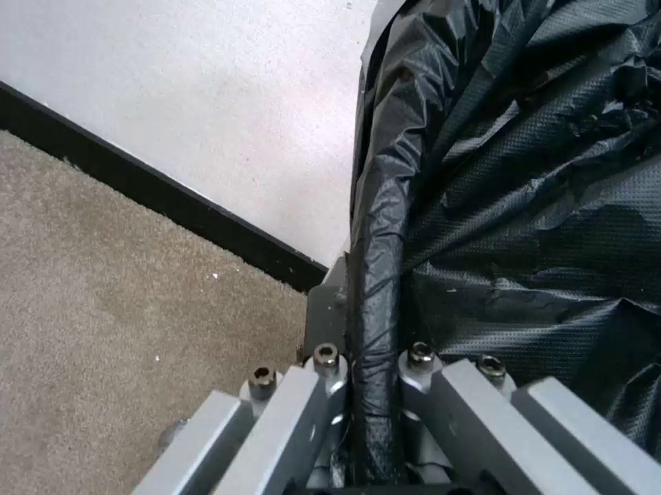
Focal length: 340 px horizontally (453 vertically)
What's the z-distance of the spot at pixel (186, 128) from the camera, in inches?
17.9 in
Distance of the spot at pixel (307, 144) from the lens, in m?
0.462 m
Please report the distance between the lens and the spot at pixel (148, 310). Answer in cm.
42.7 cm
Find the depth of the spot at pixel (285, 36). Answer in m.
0.398 m
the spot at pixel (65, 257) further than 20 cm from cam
yes
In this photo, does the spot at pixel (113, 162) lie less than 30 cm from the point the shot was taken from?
no
